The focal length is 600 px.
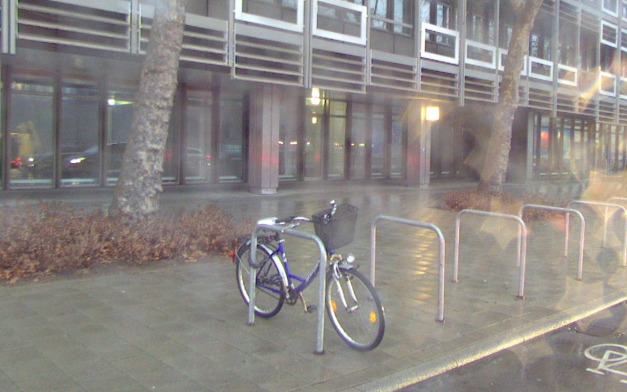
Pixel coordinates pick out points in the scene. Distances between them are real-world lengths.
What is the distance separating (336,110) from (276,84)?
7.02 m

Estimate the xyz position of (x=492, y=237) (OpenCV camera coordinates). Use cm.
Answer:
(312, 68, 1048)

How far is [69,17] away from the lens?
40.9ft

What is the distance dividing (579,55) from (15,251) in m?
27.2

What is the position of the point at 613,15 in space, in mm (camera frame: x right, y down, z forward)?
(15371, -8928, 30228)

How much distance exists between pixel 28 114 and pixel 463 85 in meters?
23.0

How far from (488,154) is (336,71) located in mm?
5352

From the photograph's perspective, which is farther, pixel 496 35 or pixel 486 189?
pixel 496 35

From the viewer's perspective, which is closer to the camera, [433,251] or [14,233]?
[14,233]

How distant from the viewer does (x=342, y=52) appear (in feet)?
59.8

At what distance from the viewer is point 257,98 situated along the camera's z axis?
670 inches

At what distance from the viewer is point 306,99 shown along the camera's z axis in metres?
21.4

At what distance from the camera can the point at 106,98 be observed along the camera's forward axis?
53.3 ft

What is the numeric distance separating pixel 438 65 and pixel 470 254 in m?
12.3

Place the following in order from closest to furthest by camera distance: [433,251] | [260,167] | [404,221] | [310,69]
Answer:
[433,251], [404,221], [310,69], [260,167]

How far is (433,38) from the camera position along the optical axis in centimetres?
2170

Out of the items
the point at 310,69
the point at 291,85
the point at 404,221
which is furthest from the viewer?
the point at 291,85

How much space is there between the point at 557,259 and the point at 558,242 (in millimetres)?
1736

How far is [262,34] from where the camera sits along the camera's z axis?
48.3 ft

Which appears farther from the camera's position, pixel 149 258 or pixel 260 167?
pixel 260 167

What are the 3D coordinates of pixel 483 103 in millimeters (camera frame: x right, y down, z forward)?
(7004, -3688, 24409)

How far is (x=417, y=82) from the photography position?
63.0 ft

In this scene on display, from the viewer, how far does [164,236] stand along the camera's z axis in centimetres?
738
